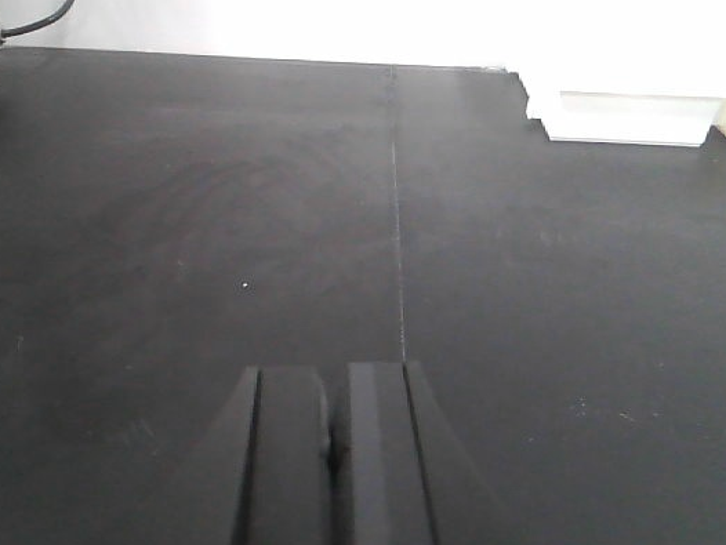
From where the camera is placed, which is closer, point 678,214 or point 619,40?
point 678,214

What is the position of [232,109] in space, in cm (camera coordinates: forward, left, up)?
(63.8, 12.4, 15.5)

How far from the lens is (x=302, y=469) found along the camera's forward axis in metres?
0.087

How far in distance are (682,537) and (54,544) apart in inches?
9.69

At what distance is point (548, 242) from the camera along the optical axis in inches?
18.35

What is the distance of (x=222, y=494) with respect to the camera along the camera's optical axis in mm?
79

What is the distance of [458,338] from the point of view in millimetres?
377

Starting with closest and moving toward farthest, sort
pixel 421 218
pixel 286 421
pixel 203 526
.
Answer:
pixel 203 526
pixel 286 421
pixel 421 218

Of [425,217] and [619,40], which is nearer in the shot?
[425,217]

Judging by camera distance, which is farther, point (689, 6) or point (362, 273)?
point (689, 6)

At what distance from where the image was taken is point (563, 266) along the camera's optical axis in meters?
0.442

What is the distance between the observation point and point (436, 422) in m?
0.096

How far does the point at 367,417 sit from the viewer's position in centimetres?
9.6

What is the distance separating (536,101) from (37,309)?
465 millimetres

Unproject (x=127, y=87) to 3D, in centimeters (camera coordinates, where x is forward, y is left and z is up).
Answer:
(67.2, 23.7, 18.7)

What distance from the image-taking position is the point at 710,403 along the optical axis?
34.7cm

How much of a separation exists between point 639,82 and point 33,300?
1.564 ft

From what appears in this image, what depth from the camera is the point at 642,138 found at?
604 mm

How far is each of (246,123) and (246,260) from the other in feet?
0.736

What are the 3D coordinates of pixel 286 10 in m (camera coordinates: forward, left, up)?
(0.750, 0.085, 0.294)

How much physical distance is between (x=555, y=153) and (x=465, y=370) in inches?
11.59

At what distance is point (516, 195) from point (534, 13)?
0.328 m

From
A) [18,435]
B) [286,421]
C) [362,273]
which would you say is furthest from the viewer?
[362,273]
